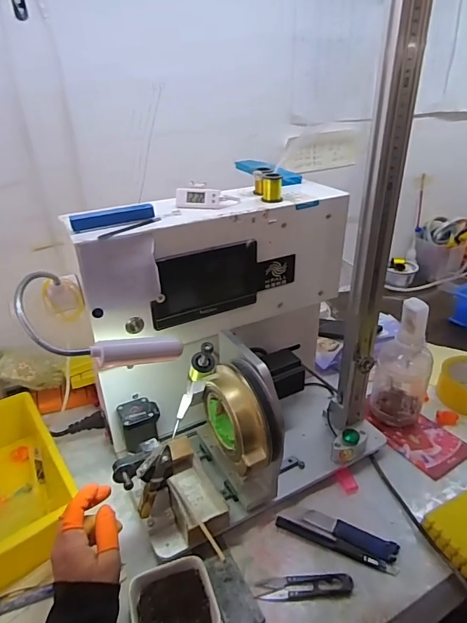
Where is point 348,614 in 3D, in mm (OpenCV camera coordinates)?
(117, 306, 424)

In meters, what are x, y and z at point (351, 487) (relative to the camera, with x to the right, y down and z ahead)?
(0.155, 0.230, 0.548)

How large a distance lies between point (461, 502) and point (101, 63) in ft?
2.481

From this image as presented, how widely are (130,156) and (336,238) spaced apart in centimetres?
37.3

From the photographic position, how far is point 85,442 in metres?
0.637

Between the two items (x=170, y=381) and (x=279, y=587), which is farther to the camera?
(x=170, y=381)

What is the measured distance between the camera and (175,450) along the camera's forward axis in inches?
21.03

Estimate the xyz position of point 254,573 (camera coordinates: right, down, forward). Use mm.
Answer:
(23, 287, 458)

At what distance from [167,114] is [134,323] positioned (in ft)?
1.347

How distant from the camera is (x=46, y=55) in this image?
1.883 feet

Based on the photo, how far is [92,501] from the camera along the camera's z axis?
43.2cm

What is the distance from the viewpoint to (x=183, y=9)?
652 mm

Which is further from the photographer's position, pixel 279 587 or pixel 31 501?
pixel 31 501

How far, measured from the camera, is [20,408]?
64.7cm

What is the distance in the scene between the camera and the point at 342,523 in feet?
1.650

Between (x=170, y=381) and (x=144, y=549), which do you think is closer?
(x=144, y=549)

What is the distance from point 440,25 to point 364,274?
72.4cm

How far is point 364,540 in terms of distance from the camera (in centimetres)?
48.5

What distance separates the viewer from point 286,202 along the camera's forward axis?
0.510m

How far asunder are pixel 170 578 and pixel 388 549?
0.808ft

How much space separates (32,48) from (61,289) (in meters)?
0.366

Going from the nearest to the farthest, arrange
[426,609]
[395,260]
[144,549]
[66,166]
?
[426,609]
[144,549]
[66,166]
[395,260]

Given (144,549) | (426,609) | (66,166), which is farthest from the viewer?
(66,166)
